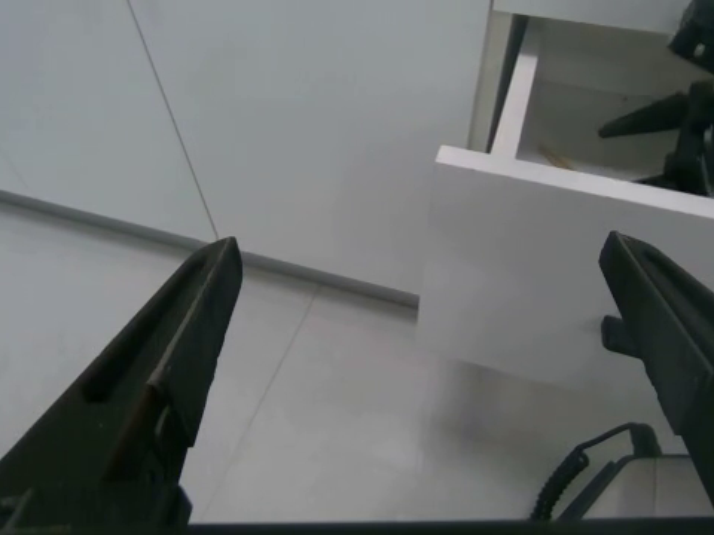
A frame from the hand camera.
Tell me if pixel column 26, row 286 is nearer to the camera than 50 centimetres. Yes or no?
No
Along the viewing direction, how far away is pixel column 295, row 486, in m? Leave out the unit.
0.677
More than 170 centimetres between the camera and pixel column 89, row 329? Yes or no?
No
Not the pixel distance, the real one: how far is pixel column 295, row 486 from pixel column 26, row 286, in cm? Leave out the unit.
58.9
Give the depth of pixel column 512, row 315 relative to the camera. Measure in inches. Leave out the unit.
13.9
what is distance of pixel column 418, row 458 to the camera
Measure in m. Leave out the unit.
0.693
